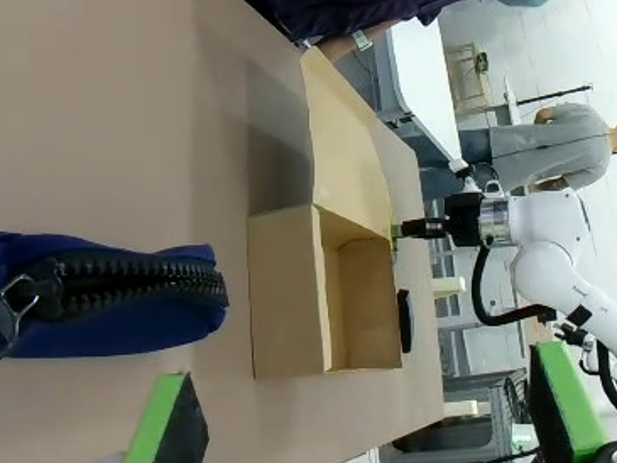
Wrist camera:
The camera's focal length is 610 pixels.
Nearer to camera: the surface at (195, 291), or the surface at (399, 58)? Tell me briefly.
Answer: The surface at (195, 291) is closer to the camera.
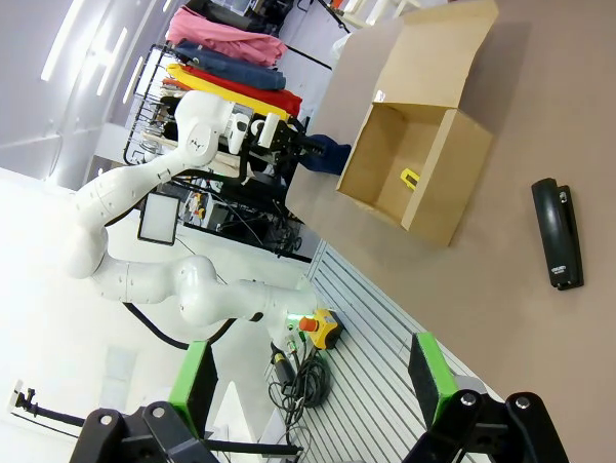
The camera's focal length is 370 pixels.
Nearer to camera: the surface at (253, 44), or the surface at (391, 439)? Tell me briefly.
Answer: The surface at (391, 439) is closer to the camera.
